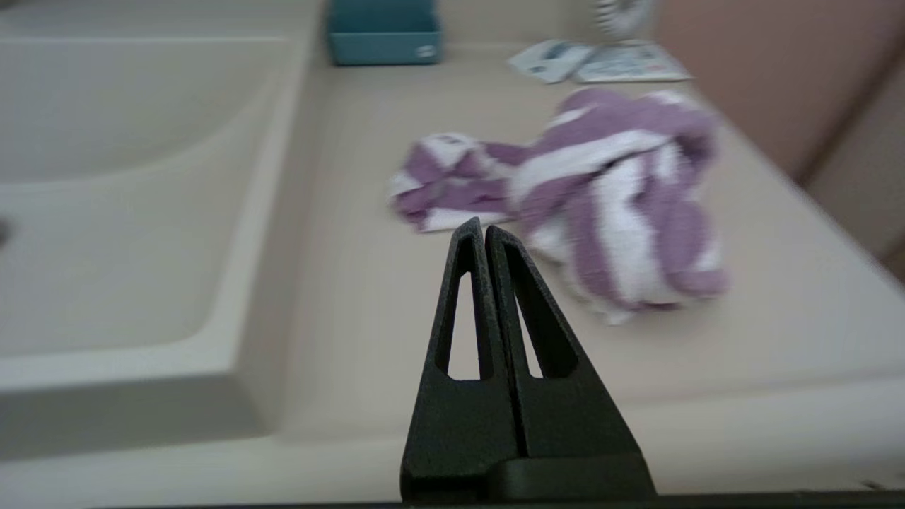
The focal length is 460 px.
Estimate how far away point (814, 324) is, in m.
0.27
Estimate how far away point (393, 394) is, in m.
0.23
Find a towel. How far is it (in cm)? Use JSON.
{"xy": [601, 191], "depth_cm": 24.3}
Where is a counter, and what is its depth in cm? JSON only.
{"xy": [368, 283], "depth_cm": 28.6}
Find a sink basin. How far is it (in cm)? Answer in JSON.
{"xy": [106, 211], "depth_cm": 37.8}
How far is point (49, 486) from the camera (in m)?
0.20
